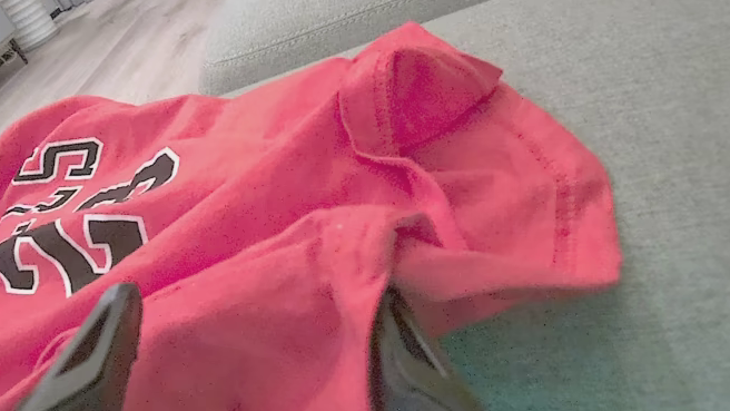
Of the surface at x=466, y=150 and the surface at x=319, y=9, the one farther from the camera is the surface at x=319, y=9.
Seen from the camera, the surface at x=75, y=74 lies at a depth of 85.7 in.
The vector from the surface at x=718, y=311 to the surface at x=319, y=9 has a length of 19.7 in.
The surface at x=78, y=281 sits 8.5 in from the camera.
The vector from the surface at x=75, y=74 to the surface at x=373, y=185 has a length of 94.4 in.
